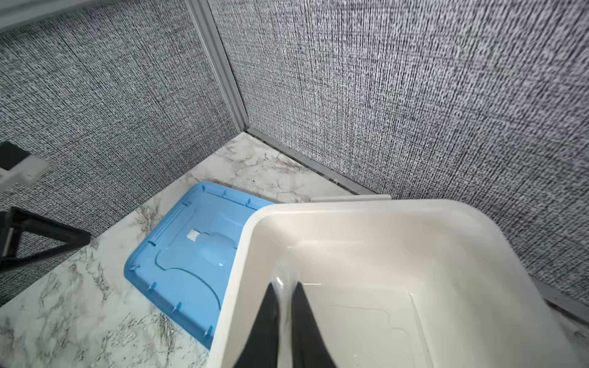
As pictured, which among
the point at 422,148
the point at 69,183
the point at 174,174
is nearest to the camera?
the point at 422,148

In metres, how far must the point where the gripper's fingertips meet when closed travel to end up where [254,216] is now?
0.148

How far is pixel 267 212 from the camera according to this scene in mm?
236

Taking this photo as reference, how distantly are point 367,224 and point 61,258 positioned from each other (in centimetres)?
68.4

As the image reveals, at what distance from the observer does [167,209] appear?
522 mm

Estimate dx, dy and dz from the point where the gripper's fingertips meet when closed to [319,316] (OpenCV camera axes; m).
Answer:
(0.052, 0.146, 0.214)

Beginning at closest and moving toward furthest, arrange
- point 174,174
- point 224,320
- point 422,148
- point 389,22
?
point 224,320 < point 389,22 < point 422,148 < point 174,174

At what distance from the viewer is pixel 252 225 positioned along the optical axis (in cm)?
22.9

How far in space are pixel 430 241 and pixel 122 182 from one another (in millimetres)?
699

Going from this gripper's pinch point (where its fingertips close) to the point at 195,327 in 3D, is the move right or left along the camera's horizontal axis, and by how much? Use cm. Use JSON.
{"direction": "left", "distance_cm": 14.2}

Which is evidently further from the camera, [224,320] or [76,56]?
[76,56]

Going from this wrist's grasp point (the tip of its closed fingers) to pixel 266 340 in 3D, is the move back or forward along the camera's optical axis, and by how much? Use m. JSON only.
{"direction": "back", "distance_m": 0.032}

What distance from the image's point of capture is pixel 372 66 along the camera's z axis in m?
0.314

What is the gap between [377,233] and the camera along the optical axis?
0.236 meters

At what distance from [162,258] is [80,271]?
199mm

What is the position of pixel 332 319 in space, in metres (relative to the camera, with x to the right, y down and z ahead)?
(0.068, 0.197, 0.302)

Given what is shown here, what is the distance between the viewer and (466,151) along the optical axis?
0.943 feet

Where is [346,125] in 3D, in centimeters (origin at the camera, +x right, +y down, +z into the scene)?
(12.4, -9.7, 41.9)

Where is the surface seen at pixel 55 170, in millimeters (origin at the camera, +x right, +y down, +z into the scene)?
(-520, -13, 466)

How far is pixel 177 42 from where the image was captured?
527 mm

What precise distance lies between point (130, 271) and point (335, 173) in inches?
19.04

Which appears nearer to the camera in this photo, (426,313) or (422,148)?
(426,313)

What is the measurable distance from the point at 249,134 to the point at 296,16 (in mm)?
389

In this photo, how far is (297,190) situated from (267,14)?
338 mm

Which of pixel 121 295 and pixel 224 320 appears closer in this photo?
pixel 224 320

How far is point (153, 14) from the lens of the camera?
47.5 centimetres

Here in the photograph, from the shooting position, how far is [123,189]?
575mm
